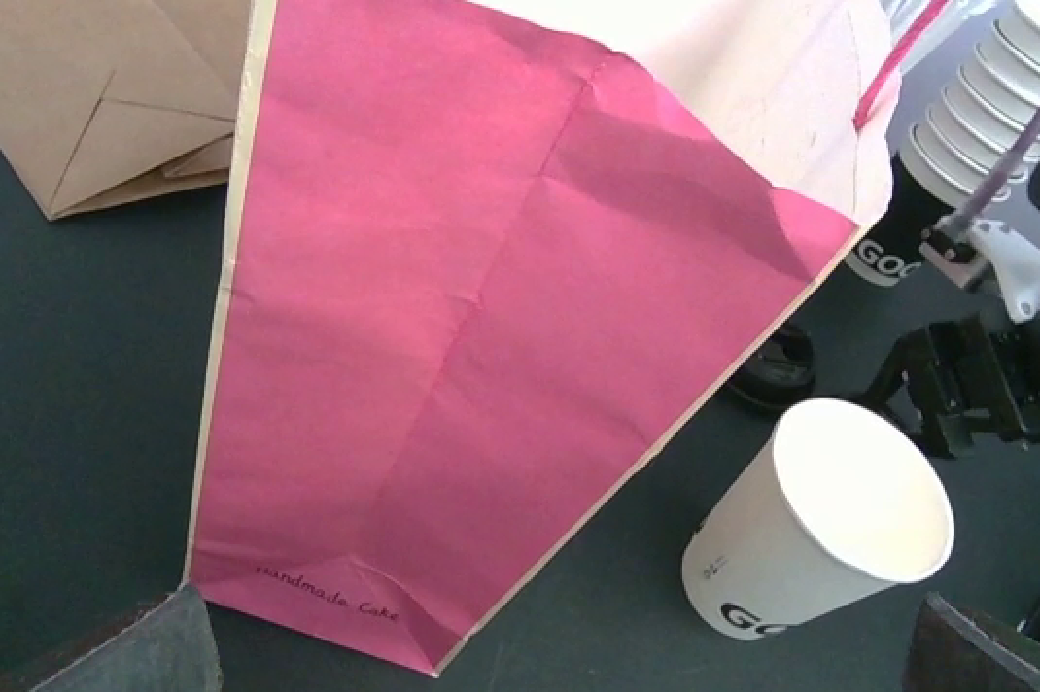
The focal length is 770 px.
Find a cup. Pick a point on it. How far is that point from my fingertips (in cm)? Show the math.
Where the fingertips would meet: pixel (564, 641), depth ~ 9.6 cm
Cup: pixel (838, 514), depth ~ 30.6 cm
Forward = object depth - fingertip depth = 30.6 - 9.6 = 21.0 cm
Right of the fingertips ~ 11.2 cm
Down from the fingertips ~ 2.2 cm
Total distance = sqrt(forward**2 + right**2 + down**2) = sqrt(21.0**2 + 11.2**2 + 2.2**2) = 23.9 cm
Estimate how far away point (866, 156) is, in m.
0.153
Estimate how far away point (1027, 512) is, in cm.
52.4
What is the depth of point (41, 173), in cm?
39.3
